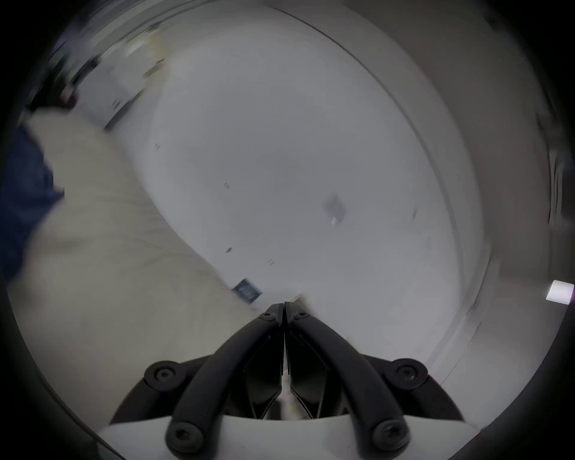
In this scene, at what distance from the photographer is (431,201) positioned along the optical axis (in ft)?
5.526

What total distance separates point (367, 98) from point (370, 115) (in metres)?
0.241

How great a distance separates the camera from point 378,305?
154.7 cm

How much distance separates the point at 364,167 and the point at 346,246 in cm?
71.3

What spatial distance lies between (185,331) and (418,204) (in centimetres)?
229.3

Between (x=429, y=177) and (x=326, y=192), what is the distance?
5.462 feet

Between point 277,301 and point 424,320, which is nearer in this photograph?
point 277,301

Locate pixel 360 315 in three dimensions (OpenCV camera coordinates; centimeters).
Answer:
(73.2, 86.4, 148.8)

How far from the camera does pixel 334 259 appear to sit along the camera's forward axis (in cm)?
134.6

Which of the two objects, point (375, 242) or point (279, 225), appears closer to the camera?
point (279, 225)

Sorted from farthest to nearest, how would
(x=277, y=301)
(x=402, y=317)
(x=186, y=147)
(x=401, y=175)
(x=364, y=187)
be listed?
(x=402, y=317) > (x=401, y=175) > (x=364, y=187) > (x=277, y=301) > (x=186, y=147)

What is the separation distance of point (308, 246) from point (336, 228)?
274 mm

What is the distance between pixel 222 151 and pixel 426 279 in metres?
2.769

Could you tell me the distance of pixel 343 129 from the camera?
1266mm

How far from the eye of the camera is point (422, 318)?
1886 mm

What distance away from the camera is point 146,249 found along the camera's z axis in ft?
1.725

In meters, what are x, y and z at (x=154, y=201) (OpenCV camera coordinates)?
(-0.930, -0.202, 0.945)

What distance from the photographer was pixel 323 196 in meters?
1.273

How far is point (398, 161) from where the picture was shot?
4.811 feet

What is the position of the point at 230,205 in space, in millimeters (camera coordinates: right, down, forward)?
(-391, -171, 1103)

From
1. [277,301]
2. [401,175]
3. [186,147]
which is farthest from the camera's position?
[401,175]

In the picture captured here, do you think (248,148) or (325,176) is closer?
(248,148)

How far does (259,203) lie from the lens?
1.155 metres
